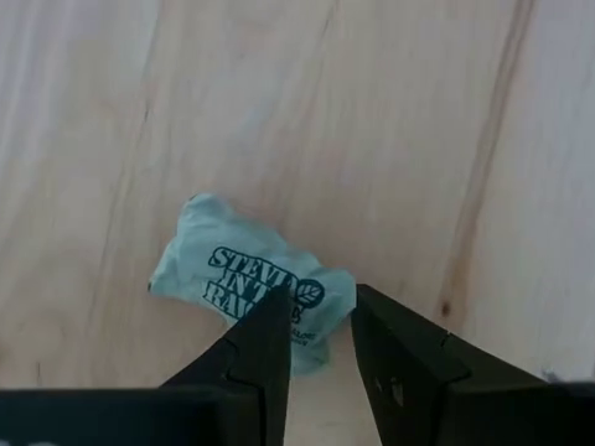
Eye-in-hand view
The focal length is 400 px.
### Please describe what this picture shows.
A pale green sachet with dark printed lettering lies on a light wooden surface, with the black fingers of a gripper reaching in from the bottom of the view.

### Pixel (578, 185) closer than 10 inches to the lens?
yes

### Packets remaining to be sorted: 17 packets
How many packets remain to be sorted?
There are 17 packets remaining to be sorted.

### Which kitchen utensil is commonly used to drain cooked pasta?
A colander

